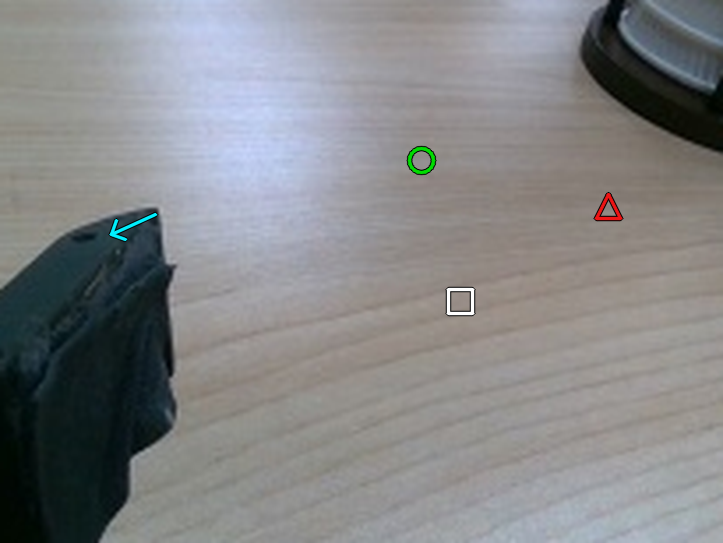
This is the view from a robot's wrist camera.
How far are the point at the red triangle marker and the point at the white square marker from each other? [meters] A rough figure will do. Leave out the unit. 0.07
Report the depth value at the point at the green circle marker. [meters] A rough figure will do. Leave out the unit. 0.23
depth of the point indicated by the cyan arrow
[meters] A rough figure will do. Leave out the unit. 0.09
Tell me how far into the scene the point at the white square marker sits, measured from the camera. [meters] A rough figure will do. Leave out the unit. 0.18
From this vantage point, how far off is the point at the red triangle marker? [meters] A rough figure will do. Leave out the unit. 0.23
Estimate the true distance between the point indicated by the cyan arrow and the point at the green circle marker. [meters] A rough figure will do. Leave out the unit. 0.15
